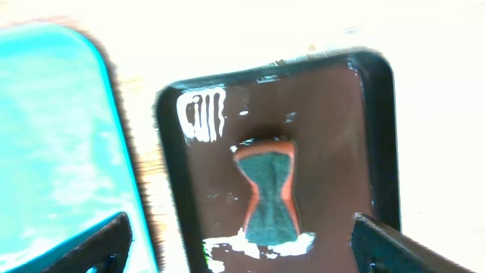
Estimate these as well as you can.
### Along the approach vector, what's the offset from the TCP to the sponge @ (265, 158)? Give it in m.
0.109 m

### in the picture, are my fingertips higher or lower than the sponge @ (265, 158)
lower

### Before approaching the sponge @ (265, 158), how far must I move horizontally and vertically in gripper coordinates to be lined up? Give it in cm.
right 2.1 cm, then down 3.3 cm

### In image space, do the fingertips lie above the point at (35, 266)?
yes

